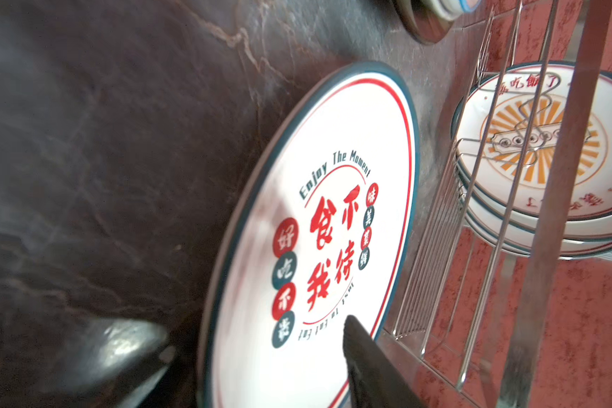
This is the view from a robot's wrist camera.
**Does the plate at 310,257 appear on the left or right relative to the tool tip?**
Confirmed: right.

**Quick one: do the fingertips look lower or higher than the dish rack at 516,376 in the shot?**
The fingertips are higher in the shot.

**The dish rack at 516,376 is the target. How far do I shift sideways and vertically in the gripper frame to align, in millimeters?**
It's 162 millimeters right and 89 millimeters down in the gripper's frame.

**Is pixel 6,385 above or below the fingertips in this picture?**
In the picture, pixel 6,385 is below the fingertips.

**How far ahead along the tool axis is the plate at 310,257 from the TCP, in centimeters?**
Approximately 4.3 centimeters.

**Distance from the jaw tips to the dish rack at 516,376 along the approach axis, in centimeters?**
About 3.0 centimeters along the axis.

